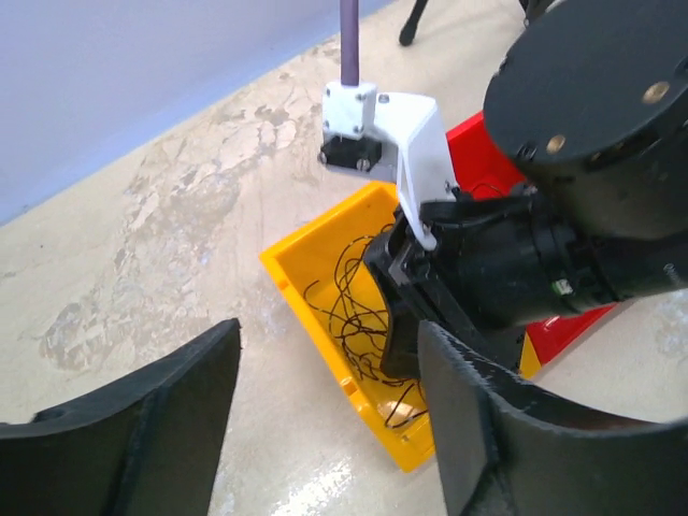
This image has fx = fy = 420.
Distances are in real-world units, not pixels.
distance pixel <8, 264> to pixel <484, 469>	555 mm
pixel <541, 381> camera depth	313 mm
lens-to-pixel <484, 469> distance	78 mm
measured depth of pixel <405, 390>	321 mm
